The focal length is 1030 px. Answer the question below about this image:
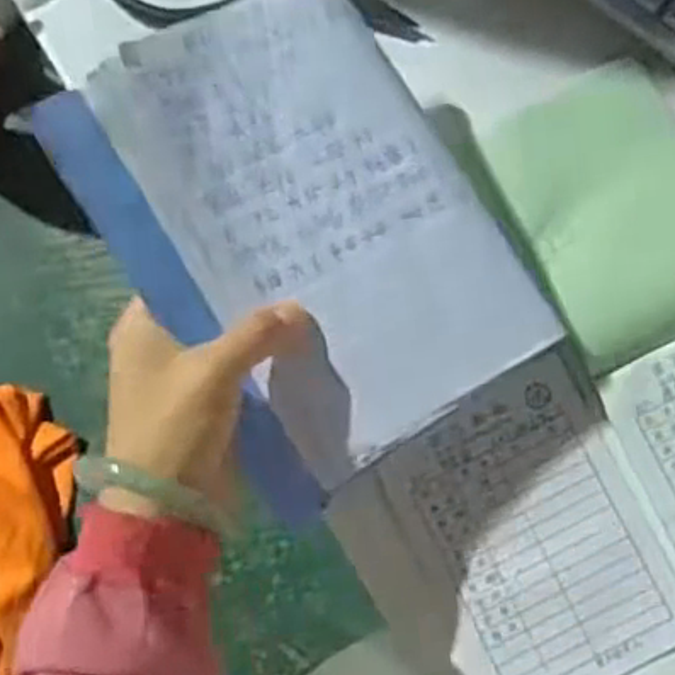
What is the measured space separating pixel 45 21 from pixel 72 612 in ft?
1.101

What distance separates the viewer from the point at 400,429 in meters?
0.456

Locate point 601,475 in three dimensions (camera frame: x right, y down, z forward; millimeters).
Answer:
(127, 66, 486)

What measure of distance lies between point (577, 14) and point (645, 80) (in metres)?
0.050

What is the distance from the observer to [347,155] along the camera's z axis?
0.467m

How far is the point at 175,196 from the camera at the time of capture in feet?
1.501

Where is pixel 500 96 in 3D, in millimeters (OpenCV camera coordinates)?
(86, -127, 531)

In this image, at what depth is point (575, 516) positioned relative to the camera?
486 millimetres

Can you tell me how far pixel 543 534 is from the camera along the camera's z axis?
486mm

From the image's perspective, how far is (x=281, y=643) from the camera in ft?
4.293

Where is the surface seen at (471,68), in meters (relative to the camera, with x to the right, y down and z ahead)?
(0.072, -0.143, 0.538)

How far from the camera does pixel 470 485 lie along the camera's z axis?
49.2 cm

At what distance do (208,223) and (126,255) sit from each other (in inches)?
1.57

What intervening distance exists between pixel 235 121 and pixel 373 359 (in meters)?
0.124

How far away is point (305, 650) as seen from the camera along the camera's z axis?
130.7 cm

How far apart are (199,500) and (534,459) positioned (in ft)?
0.550

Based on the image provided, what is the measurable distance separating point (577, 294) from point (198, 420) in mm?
203

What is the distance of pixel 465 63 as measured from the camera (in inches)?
21.22
